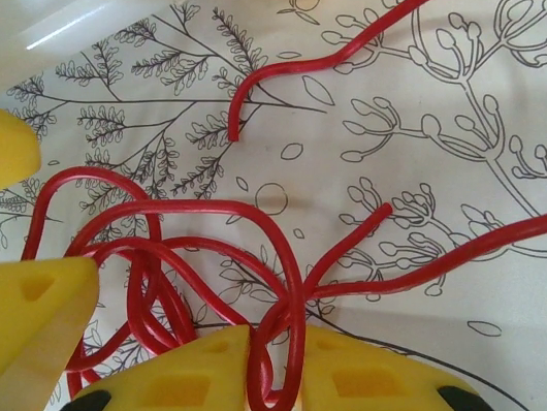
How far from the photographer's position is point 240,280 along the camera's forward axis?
0.363ft

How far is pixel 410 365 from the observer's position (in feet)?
0.235

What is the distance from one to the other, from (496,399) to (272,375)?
52mm

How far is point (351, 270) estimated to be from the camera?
102 millimetres

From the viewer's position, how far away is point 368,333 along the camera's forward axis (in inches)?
3.93

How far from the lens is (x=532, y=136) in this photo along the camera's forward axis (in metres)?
0.090

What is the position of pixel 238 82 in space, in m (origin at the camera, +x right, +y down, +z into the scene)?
(-0.010, -0.035, 0.112)

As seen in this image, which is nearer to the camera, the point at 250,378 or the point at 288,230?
the point at 250,378

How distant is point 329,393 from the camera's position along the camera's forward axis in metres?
0.064

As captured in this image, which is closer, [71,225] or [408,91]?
[408,91]

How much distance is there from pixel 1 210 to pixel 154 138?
6.7cm

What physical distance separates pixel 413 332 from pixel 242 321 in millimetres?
43

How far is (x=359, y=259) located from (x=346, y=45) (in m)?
0.054

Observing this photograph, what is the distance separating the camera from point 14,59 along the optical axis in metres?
0.110

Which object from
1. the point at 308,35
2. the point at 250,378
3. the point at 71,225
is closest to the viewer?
the point at 250,378

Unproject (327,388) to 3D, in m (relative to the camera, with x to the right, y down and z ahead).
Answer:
(0.009, 0.029, 0.065)

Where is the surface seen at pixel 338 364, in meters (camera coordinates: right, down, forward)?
(0.011, 0.028, 0.072)

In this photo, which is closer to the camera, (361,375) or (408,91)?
(361,375)

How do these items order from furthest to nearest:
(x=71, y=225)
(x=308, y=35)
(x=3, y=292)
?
(x=71, y=225) → (x=308, y=35) → (x=3, y=292)

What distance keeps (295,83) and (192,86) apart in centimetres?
3.1

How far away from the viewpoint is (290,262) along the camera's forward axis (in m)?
0.089

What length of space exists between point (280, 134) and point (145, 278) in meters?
0.053

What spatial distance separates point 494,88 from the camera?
92mm
